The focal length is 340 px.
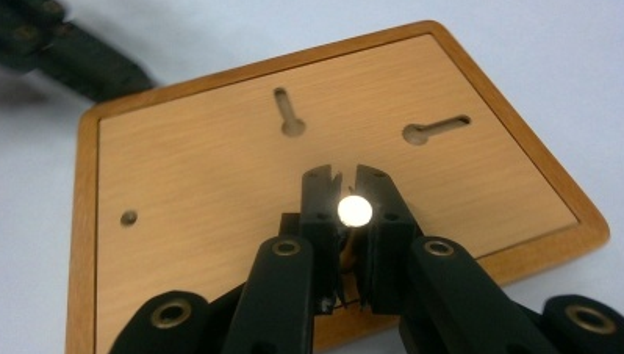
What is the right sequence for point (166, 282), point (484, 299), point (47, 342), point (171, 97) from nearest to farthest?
point (484, 299) → point (166, 282) → point (47, 342) → point (171, 97)

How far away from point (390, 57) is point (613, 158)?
109mm

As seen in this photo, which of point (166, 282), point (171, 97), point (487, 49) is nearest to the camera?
point (166, 282)

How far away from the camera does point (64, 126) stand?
0.557 feet

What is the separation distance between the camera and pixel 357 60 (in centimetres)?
17.1

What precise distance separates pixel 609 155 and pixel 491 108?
55 mm

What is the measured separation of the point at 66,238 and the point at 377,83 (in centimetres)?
15.2

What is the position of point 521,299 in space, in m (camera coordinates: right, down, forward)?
(0.072, 0.042, 0.115)

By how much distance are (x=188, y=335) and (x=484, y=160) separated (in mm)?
131

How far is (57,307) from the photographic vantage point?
0.408 feet

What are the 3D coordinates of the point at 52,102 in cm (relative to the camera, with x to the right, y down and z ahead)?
(-13.8, -4.0, 17.9)

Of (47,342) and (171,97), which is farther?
(171,97)

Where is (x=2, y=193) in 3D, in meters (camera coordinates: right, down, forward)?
(-0.139, 0.007, 0.150)

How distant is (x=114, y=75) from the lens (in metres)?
0.15

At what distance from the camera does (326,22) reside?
205 millimetres

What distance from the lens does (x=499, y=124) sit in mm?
150

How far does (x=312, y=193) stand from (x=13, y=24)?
142mm

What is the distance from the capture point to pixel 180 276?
9.7cm

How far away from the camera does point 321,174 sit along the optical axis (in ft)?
0.31

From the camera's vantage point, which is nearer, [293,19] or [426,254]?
[426,254]

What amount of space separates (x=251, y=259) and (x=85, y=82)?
0.12 meters

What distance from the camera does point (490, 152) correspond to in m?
0.14

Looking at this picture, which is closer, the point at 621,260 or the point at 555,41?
the point at 621,260
